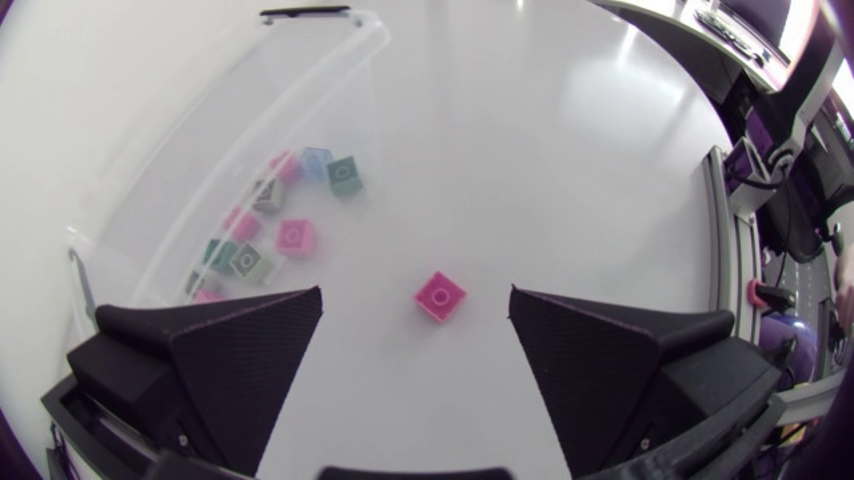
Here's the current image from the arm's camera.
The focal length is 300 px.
How much jaw opening does the glossy square pink brick located at (441, 295) require in centimetres? Digits only.
Answer: 3.1
Need depth of the glossy square pink brick located at (441, 295) from the camera. Measure in centimetres. Digits only.
Answer: 24.0
